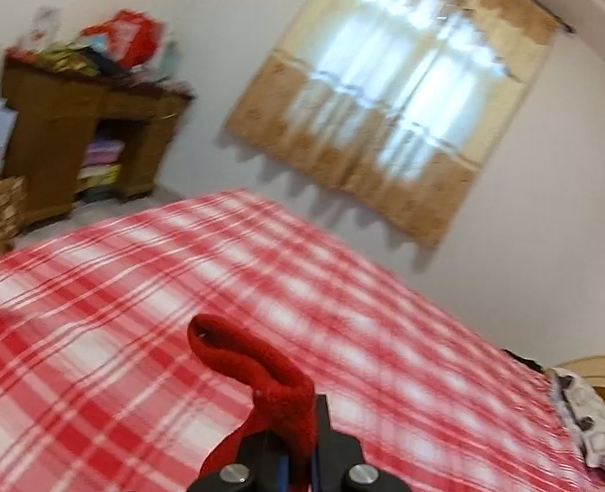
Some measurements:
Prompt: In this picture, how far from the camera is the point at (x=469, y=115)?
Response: Approximately 1.82 meters.

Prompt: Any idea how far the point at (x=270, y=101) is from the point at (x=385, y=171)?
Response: Looks like 0.79 meters.

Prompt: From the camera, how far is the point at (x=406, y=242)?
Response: 2.10 meters or so.

